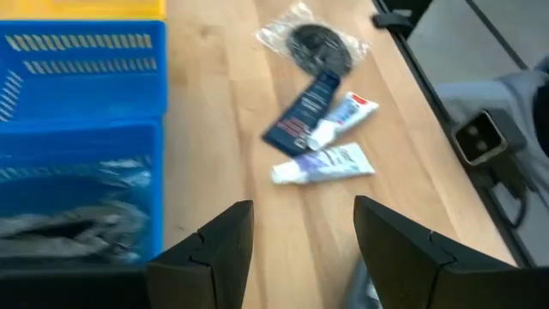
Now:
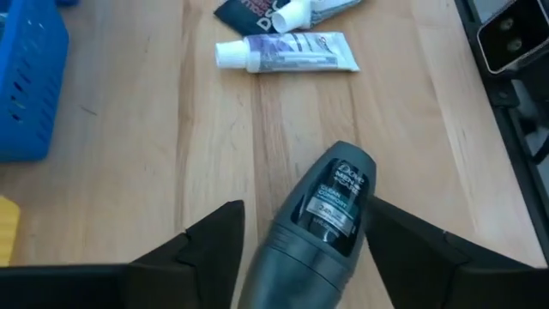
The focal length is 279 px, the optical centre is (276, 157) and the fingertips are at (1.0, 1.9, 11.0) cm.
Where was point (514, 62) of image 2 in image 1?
[483, 156]
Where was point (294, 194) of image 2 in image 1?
[347, 278]
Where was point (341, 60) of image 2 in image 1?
[361, 166]
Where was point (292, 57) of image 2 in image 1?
[328, 170]
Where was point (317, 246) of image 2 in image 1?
out of view
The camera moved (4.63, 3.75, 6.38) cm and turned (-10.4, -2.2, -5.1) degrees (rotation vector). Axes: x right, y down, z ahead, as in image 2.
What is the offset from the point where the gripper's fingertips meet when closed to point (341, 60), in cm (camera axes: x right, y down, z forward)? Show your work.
Match in image 1: (361, 166)
Lens distortion: small
Corrected for the turn = (361, 166) rotated by (10.4, 2.2, 5.1) degrees = (375, 123)
Parallax in y = 123 - 60 = 63 px
Pixels from centre = 123 - 157 = -34 px
Depth = (focal length * move down - pixels from centre * move ahead) / parallax = (279 * 3.75 - (-34) * 6.38) / 63 = (1046.25 - (-216.92)) / 63 = 1263.17 / 63 = 20.1 cm
Right of the camera = (x - centre x) * depth / focal length = (341 - 276) * 20.1 / 279 = 4.7 cm
Down from the camera = (y - centre y) * depth / focal length = (60 - 157) * 20.1 / 279 = -7.0 cm
From the fingertips = (right, down, depth) - fingertips = (4.7, -7.0, 20.1) - (1.0, 1.9, 11.0) = (3.7, -8.9, 9.1) cm
Would the fingertips close on that exact spot? no
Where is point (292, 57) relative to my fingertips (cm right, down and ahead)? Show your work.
Match in image 1: (328, 170)
Lens distortion: small
Corrected for the turn = (328, 170) rotated by (10.4, 2.2, 5.1) degrees = (340, 124)
Parallax in y = 124 - 57 = 67 px
Pixels from centre = 124 - 157 = -33 px
Depth = (focal length * move down - pixels from centre * move ahead) / parallax = (279 * 3.75 - (-33) * 6.38) / 67 = (1046.25 - (-210.54)) / 67 = 1256.79 / 67 = 18.8 cm
Right of the camera = (x - centre x) * depth / focal length = (292 - 276) * 18.8 / 279 = 1.1 cm
Down from the camera = (y - centre y) * depth / focal length = (57 - 157) * 18.8 / 279 = -6.7 cm
From the fingertips = (right, down, depth) - fingertips = (1.1, -6.7, 18.8) - (1.0, 1.9, 11.0) = (0.1, -8.6, 7.8) cm
Would the fingertips close on that exact spot? no
